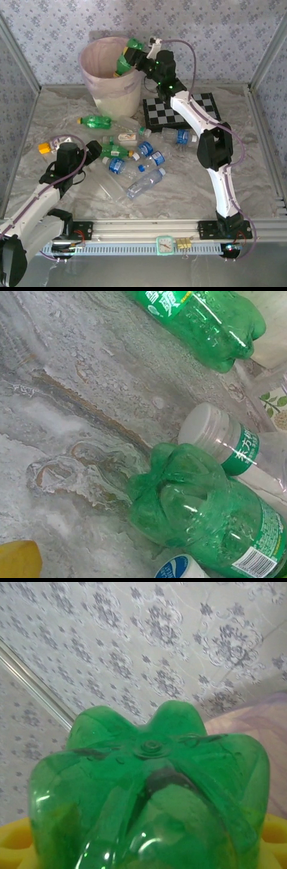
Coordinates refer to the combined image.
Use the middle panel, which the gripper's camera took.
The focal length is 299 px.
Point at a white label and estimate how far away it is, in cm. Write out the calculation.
Position in the image: (255, 563)
Edge pixels: (248, 574), (261, 553)
Apparent span = √((261 − 248)² + (574 − 553)²) = 25 px
Real span ≈ 1.6 cm
Depth = focal length × real span / apparent span = 299 × 1.6 / 25 = 19.1 cm
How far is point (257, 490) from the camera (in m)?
0.219
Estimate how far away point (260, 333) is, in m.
0.250
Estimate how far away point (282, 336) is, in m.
0.271
